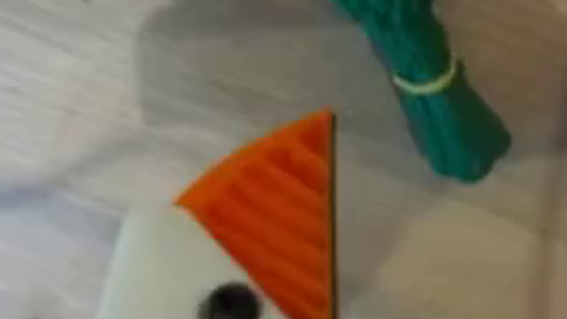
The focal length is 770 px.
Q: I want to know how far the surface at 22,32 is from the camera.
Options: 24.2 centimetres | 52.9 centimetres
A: 24.2 centimetres
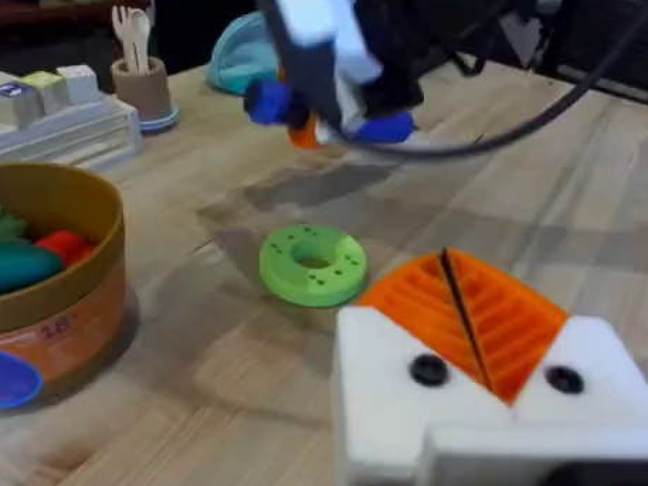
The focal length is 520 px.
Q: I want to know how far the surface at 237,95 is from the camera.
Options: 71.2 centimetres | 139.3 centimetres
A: 71.2 centimetres
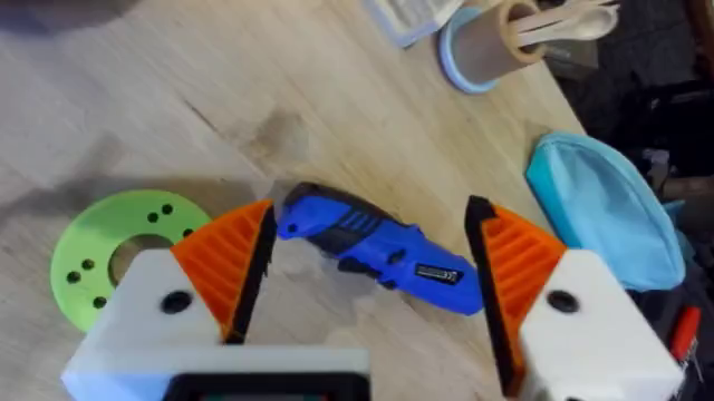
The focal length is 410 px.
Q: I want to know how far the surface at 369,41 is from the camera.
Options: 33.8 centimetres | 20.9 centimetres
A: 33.8 centimetres
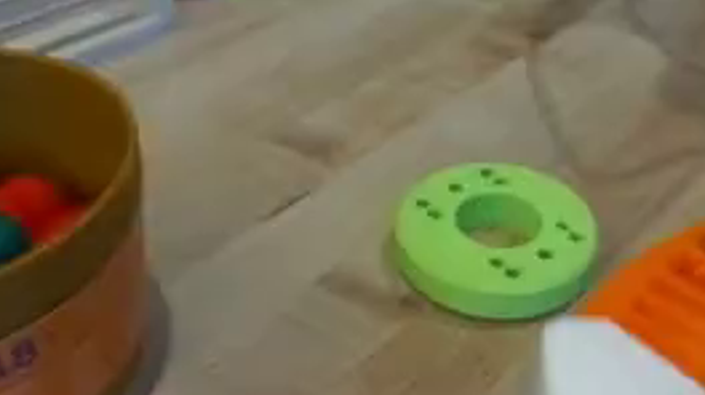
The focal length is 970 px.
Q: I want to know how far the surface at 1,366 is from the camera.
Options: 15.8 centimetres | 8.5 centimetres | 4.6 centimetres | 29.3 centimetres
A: 29.3 centimetres
